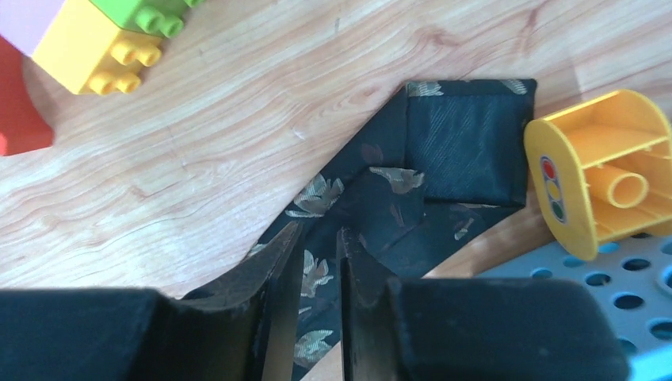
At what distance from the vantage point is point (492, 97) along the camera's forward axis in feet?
0.489

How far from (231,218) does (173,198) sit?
0.103ft

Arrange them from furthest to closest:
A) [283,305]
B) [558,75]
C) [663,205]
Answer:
[558,75] > [663,205] > [283,305]

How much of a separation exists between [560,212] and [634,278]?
0.110 ft

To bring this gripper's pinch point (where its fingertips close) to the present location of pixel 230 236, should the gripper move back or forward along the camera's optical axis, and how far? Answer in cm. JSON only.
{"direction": "forward", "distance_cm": 2.9}

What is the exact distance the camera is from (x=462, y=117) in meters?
0.151

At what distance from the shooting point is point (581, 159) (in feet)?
0.400

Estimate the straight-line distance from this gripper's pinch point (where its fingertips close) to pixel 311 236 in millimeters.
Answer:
23

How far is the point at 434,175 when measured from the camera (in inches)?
6.33

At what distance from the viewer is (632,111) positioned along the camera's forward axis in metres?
0.124

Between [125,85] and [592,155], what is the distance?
186 mm

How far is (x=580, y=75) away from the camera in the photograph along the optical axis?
0.150 m

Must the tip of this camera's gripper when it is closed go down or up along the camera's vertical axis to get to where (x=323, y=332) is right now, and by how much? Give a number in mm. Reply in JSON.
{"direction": "down", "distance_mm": 61}

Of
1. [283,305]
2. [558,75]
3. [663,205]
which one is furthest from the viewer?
[558,75]

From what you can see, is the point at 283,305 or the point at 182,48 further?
the point at 182,48

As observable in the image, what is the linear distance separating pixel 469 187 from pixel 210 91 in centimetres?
13.0

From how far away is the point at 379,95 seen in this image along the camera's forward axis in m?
0.155

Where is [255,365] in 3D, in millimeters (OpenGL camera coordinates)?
(-15, -35, -66)

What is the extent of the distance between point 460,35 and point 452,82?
2.0 centimetres

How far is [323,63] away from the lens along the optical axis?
152mm

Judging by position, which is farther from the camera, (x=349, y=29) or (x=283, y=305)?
(x=349, y=29)

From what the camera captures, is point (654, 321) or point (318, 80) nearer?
point (654, 321)

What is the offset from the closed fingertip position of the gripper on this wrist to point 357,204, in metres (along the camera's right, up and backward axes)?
(0.018, 0.010, -0.014)

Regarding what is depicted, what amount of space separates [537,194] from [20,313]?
0.180m

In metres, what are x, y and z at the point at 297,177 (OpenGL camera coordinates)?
(-0.017, 0.005, -0.168)

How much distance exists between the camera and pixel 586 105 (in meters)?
0.130

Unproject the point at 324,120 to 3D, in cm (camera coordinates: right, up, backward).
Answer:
(-0.4, 3.2, -15.9)
